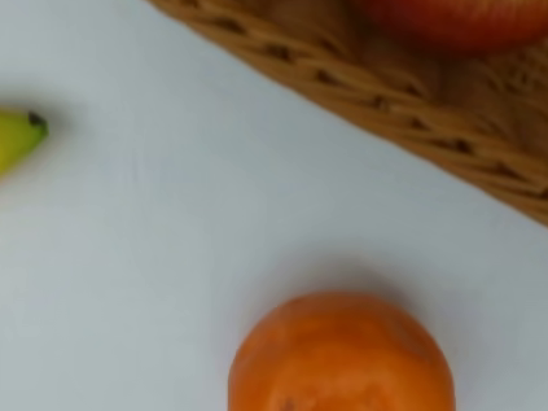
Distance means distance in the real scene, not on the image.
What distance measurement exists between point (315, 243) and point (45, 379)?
0.10m

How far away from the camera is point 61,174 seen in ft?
0.84

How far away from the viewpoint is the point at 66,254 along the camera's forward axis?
0.26 metres

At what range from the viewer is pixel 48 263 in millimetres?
261

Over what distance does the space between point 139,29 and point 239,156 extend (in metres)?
0.05

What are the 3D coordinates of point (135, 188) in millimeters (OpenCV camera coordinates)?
(-46, -6, 260)

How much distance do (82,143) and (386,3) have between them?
11.4 centimetres

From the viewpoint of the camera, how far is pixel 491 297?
274mm

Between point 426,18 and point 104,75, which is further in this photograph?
point 104,75

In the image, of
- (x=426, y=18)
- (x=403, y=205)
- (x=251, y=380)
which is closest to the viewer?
(x=426, y=18)

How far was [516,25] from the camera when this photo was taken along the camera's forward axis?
0.18 metres

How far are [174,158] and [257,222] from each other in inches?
1.37

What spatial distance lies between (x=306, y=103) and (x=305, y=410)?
10.0cm

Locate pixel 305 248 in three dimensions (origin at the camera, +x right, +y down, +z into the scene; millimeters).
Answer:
(11, 15, 267)

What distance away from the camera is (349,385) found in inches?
8.63

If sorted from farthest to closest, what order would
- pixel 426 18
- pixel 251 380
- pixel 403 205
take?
1. pixel 403 205
2. pixel 251 380
3. pixel 426 18

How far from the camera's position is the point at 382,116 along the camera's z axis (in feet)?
0.64

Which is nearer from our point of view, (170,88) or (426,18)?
(426,18)

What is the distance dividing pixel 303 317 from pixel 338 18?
8.7cm

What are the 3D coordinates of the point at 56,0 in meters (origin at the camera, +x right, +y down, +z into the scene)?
(-0.068, -0.064, 0.252)

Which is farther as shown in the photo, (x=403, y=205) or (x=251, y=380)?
(x=403, y=205)

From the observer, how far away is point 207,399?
10.69 inches

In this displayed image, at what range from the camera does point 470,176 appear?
199mm
